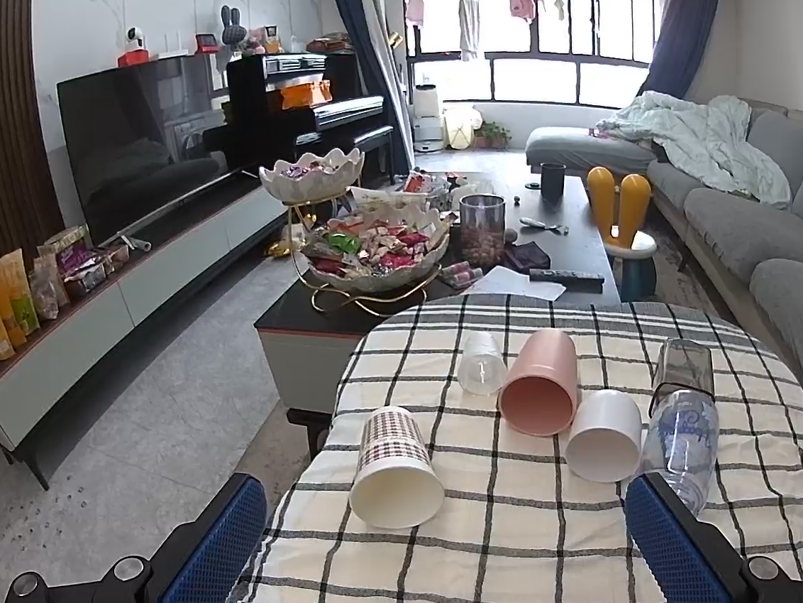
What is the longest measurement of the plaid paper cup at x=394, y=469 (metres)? 0.098 m.
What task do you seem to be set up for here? You seem to be about to handle or tidy the cups lying on their sides on the cloth-covered table.
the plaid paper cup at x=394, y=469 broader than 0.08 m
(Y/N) N.
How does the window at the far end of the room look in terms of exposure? It is very bright and mostly washed out by the daylight outside.
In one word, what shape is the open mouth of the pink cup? Round
